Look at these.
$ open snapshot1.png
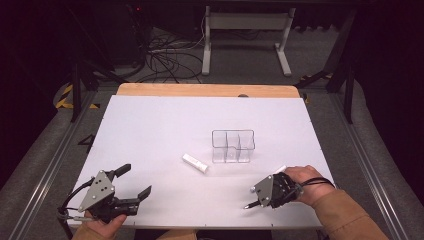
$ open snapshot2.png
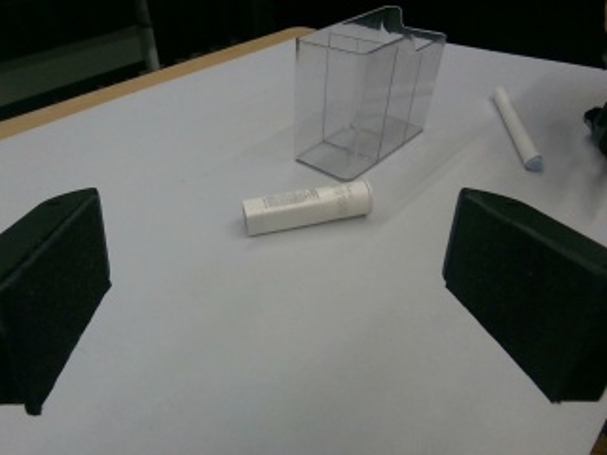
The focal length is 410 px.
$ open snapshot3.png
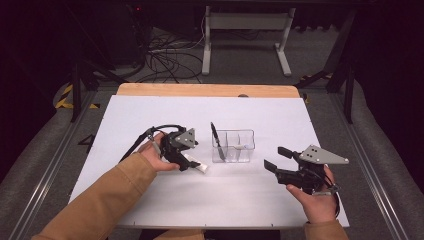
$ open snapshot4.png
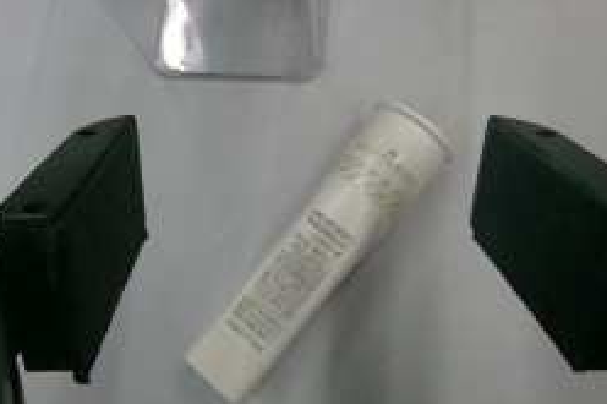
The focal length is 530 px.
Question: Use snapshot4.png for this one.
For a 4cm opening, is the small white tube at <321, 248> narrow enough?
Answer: Yes

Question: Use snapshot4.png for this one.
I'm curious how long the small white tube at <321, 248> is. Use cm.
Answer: 8.9

